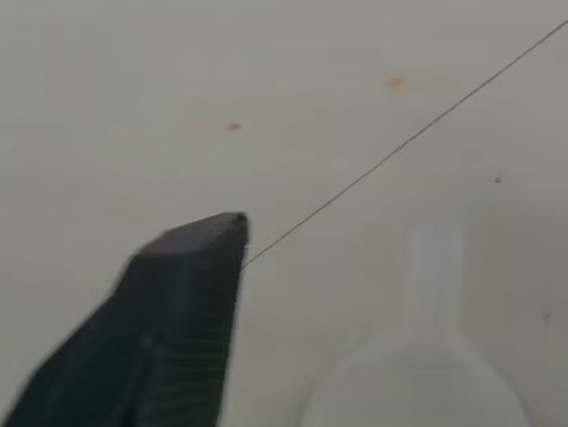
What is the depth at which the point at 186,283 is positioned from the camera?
2.93 inches

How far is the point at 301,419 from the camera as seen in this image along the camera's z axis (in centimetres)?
16.1

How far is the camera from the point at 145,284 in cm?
7.5

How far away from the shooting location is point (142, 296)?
0.240 feet

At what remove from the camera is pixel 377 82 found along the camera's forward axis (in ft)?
0.922

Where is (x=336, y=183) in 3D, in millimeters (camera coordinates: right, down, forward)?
(19, -11, 235)

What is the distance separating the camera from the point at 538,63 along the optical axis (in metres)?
0.279

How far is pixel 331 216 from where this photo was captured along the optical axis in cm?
22.2

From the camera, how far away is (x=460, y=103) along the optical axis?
10.39 inches

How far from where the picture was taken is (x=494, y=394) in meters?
0.154
